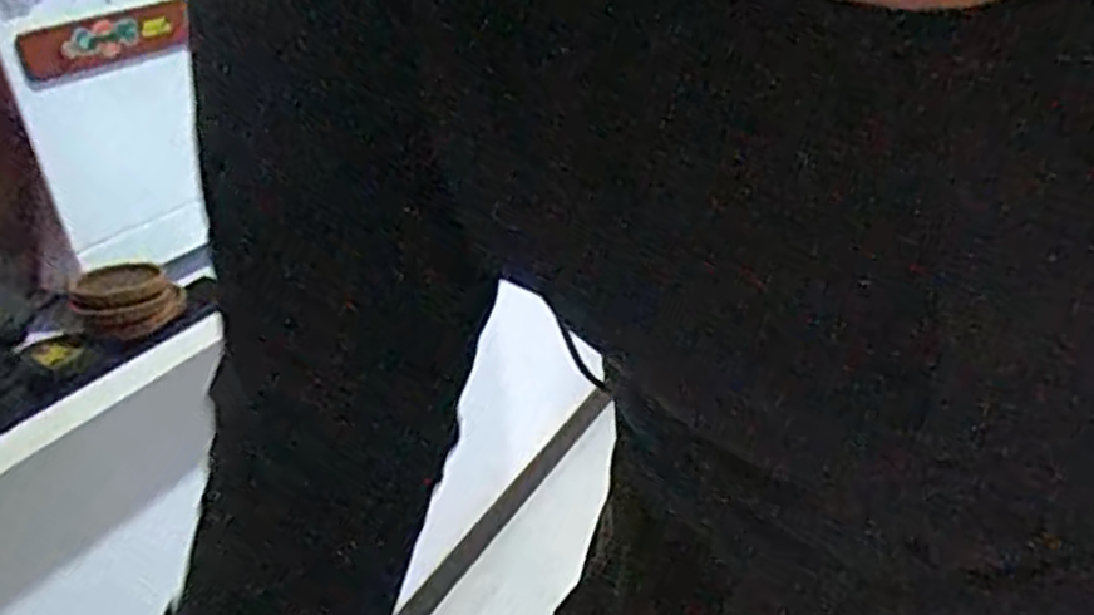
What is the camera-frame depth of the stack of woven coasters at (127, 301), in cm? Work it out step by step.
Edges: (71, 311), (184, 289)
True size parallel to the image plane ~ 13.0 cm
Size in pixels = sqrt((184 - 71)**2 + (311 - 289)**2) = 115 px
Focal length ~ 900 px
Distance = focal length * true size / size in pixels = 900 * 13.0 / 115 = 101.7 cm
